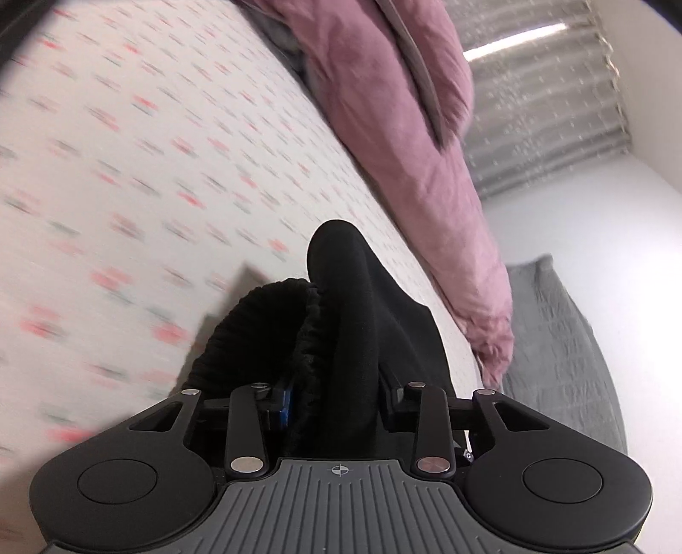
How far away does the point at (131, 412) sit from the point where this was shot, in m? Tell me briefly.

Depth: 0.102 meters.

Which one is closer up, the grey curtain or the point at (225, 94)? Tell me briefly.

The closer one is the point at (225, 94).

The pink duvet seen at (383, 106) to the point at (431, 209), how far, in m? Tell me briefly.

Straight line: 0.235 meters.

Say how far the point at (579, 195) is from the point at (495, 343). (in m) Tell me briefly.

Roughly 1.878 meters in a straight line.

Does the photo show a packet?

No

